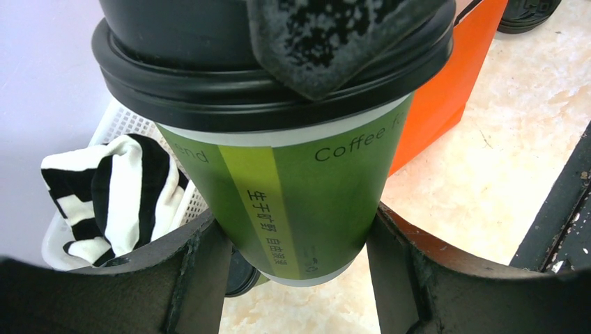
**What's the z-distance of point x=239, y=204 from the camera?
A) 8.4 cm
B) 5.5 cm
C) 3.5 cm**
A

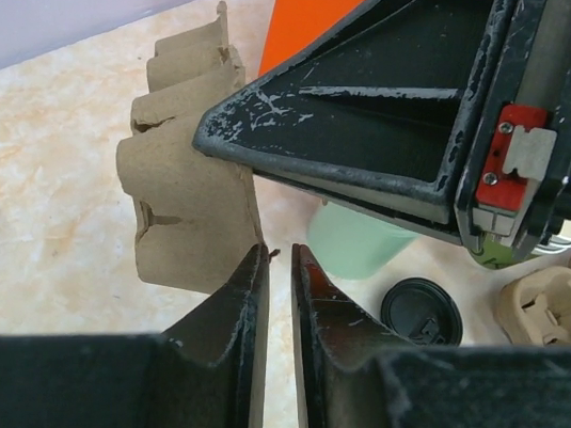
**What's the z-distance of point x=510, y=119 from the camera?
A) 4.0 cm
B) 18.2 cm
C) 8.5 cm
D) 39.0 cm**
C

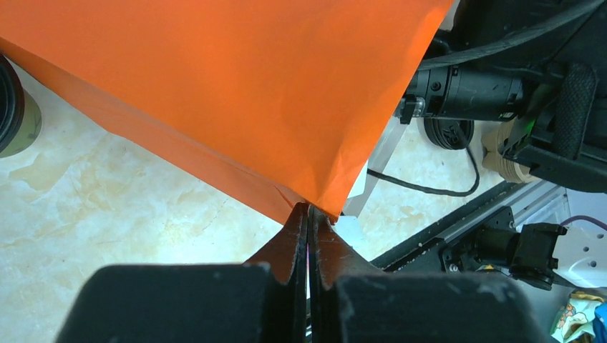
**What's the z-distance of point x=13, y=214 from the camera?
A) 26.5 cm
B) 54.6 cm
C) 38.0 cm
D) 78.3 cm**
A

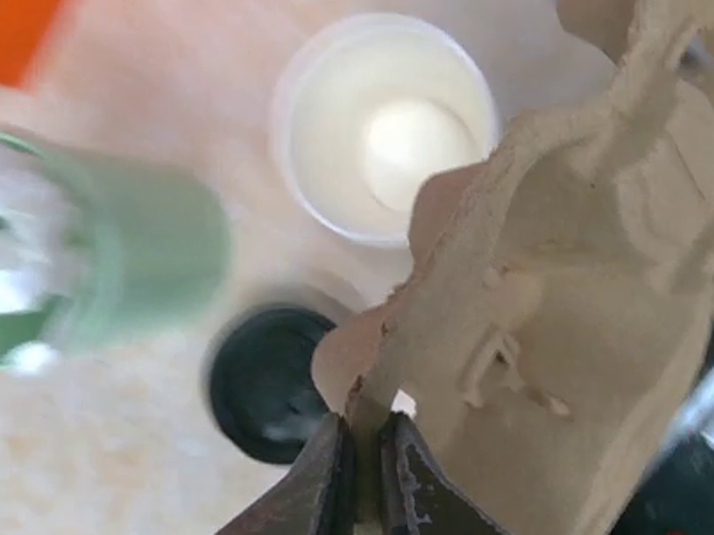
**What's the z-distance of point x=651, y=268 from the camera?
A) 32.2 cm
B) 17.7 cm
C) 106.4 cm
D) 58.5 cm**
B

